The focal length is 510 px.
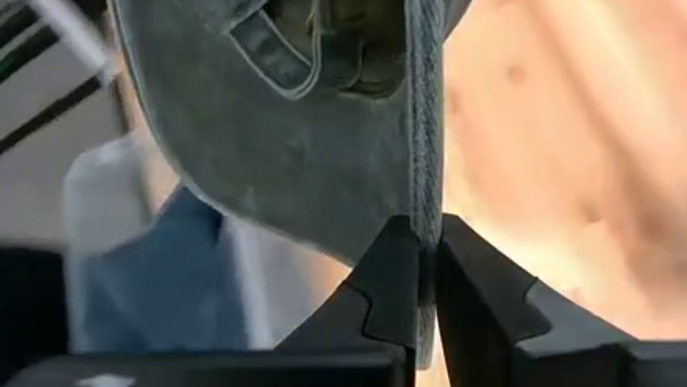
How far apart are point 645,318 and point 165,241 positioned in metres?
0.38

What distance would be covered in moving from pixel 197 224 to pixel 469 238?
0.33m

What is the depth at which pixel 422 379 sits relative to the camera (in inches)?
18.88

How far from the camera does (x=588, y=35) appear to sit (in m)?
0.44

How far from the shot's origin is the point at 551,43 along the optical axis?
45.3 centimetres

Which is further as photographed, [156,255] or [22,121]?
[22,121]

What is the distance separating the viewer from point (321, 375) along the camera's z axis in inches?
1.41

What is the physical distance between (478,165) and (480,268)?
1.348ft

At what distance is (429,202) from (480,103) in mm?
411

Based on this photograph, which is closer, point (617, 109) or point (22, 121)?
point (617, 109)

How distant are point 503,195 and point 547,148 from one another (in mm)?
58

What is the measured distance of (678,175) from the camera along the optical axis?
400 mm

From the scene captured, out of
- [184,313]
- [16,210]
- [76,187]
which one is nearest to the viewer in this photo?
[184,313]

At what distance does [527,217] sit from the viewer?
17.75 inches

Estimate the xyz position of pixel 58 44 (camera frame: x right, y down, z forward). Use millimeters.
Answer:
(-397, -209, 733)

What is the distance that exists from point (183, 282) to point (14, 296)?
47.6 cm

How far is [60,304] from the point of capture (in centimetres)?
77.2

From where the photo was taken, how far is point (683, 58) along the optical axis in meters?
0.40

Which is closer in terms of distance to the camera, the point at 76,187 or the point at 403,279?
the point at 403,279

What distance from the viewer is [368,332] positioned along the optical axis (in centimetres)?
6.3

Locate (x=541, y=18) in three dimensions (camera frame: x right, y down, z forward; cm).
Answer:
(18.6, -16.5, 45.9)

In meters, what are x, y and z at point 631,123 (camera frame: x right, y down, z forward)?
(0.247, -0.060, 0.419)

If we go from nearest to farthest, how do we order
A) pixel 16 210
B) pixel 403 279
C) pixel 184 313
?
pixel 403 279
pixel 184 313
pixel 16 210
